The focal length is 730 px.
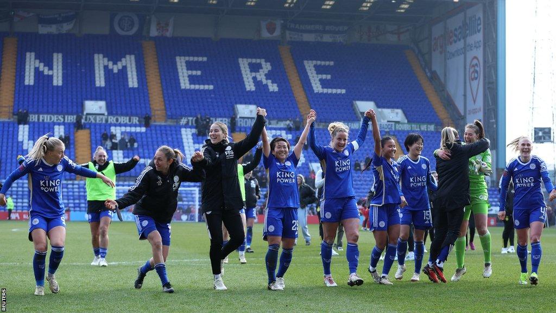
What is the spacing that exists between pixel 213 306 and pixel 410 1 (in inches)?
1669

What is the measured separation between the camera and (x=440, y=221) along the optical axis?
10.0 meters

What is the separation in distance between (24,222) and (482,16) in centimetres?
2824

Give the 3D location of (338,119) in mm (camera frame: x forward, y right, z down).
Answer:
(46125, 3851, -2331)

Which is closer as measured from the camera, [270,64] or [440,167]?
[440,167]

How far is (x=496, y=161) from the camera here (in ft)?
136

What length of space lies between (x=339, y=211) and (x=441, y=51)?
41914mm

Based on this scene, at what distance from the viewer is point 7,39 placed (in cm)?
4819

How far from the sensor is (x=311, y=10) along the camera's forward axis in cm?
4909

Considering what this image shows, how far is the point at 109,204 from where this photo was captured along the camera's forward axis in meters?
8.20

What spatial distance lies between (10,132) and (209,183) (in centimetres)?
3447

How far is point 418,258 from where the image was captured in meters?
10.2

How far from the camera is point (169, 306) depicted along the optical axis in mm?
7676

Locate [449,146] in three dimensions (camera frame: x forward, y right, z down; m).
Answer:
(9.80, 2.32, -0.13)

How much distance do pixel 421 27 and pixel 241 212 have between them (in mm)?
41976

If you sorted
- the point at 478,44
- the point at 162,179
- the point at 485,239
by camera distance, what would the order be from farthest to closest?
the point at 478,44 → the point at 485,239 → the point at 162,179

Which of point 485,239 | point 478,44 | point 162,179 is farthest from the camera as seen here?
point 478,44

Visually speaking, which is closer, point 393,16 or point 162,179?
point 162,179

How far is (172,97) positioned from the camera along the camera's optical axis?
46250mm

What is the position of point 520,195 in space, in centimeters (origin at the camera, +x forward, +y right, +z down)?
(987, 331, 53)

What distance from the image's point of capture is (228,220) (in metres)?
9.13

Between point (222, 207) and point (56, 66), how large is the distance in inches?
1604

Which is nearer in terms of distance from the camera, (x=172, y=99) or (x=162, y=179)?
(x=162, y=179)
